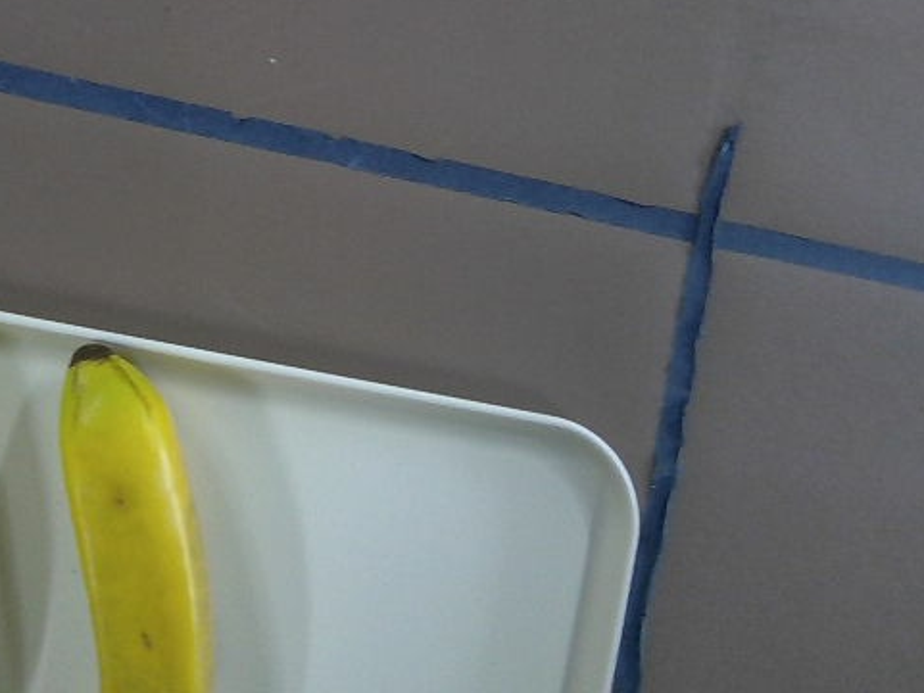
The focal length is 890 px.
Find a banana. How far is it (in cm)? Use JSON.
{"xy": [131, 505], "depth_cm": 24.8}
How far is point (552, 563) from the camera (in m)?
0.294
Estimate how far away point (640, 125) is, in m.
0.312
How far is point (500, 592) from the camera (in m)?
0.291
